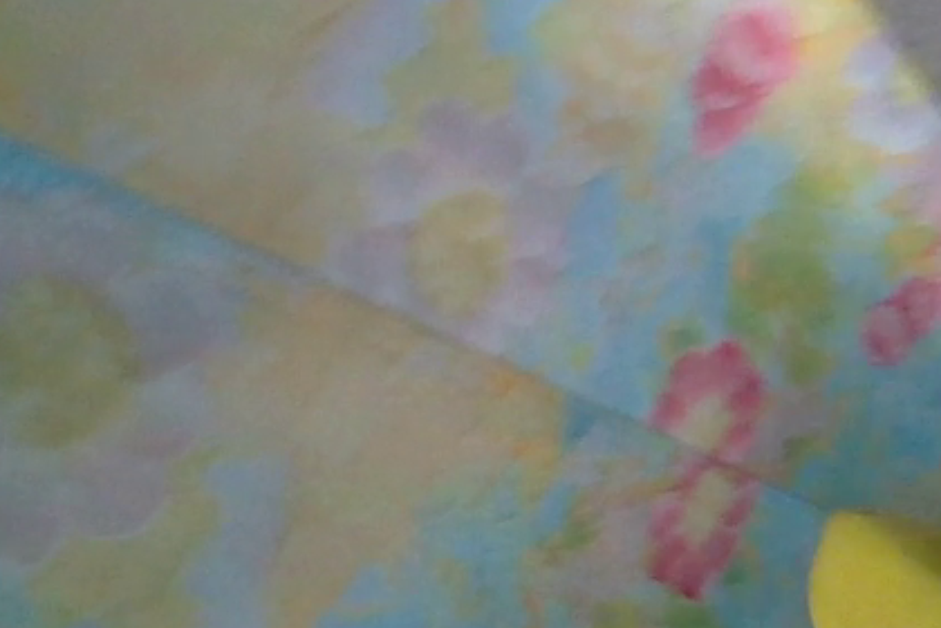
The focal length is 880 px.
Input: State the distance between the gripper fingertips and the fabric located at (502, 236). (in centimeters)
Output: Something like 9.9 centimeters.
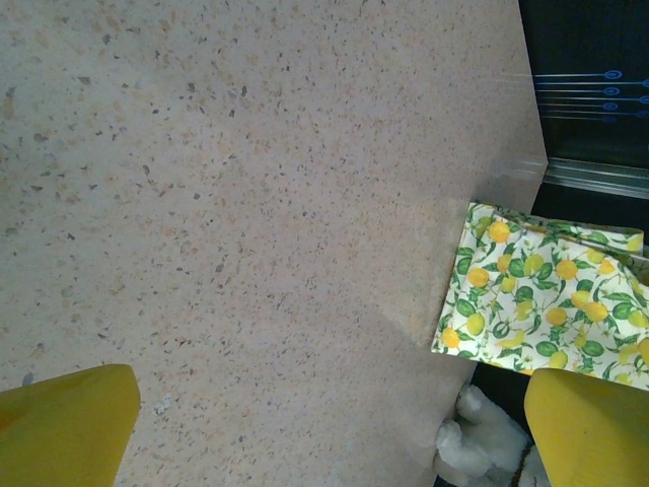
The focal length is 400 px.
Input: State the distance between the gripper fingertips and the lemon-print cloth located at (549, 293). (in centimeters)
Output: Something like 42.0 centimeters.
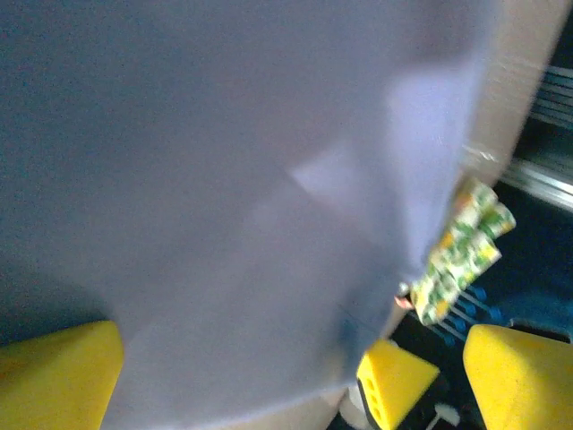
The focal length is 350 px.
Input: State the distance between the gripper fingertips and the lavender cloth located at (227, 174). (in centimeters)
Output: Something like 5.7 centimeters.
